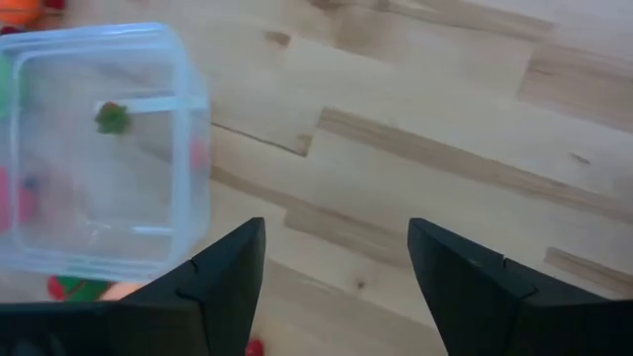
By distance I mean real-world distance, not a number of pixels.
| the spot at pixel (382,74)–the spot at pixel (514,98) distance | 9.4 cm |
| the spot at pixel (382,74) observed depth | 24.3 cm |
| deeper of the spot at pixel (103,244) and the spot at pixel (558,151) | The spot at pixel (103,244) |
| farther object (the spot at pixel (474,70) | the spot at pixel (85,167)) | The spot at pixel (85,167) |
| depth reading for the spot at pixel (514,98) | 22.5 cm |
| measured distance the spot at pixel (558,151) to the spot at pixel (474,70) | 8.0 cm |
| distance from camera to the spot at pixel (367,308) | 24.8 cm |
